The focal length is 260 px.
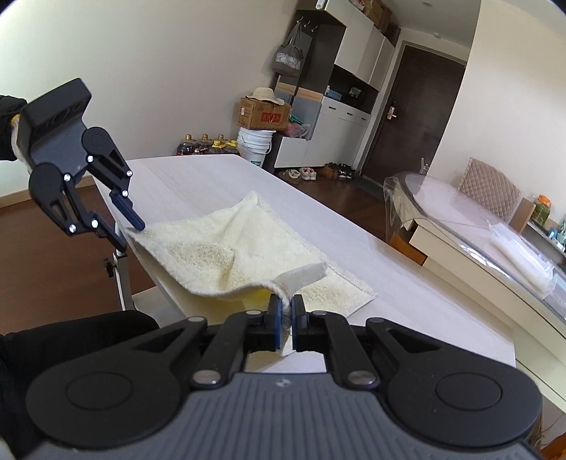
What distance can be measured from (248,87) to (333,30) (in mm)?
1068

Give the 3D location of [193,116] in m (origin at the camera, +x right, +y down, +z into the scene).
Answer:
(-0.698, -0.953, 1.779)

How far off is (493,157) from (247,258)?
72.64 inches

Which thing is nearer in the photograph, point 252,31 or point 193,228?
point 193,228

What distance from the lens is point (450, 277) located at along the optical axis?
0.42m

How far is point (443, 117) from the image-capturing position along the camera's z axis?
2.53 metres

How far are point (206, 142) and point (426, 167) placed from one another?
7.299 ft

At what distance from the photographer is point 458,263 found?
39.6 cm

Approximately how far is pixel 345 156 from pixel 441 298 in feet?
10.10

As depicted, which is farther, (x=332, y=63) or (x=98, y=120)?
(x=332, y=63)

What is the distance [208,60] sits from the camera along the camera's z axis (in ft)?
5.15

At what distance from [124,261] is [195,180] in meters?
0.22

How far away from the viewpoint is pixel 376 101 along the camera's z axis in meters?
2.96

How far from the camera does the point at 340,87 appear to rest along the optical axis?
277.3cm

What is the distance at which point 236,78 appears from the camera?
6.025ft

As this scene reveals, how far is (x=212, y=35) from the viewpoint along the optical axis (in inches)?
56.95

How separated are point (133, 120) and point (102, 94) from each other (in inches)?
12.66

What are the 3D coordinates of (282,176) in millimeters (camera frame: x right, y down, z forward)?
(-18, -613, 2455)

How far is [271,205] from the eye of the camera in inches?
18.97

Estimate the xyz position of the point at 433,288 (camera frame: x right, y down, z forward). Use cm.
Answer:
(26.0, 8.4, 40.1)

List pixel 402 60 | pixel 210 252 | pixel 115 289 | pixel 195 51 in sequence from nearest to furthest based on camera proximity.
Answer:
pixel 210 252, pixel 115 289, pixel 195 51, pixel 402 60

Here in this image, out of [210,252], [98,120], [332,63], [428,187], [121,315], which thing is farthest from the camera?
[332,63]

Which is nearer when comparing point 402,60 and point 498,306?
point 498,306
